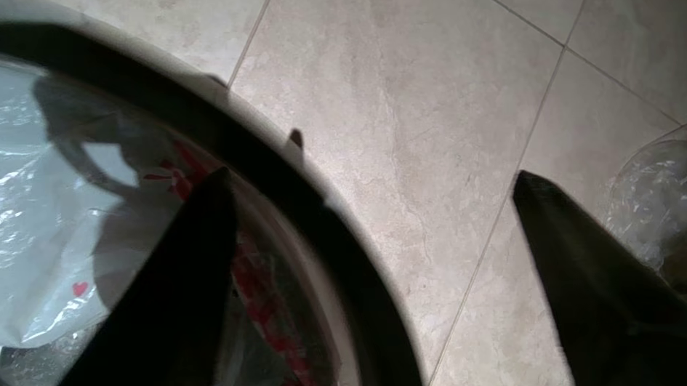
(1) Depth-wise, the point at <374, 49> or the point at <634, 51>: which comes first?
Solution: The point at <374, 49>
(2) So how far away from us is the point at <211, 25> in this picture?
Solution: Around 395 mm
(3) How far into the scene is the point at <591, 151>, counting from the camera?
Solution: Around 527 mm
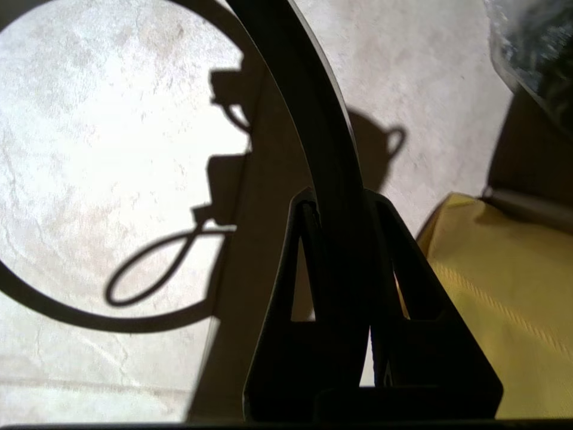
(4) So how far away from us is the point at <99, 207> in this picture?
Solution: Around 299 mm
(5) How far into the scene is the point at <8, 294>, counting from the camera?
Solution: Around 305 mm
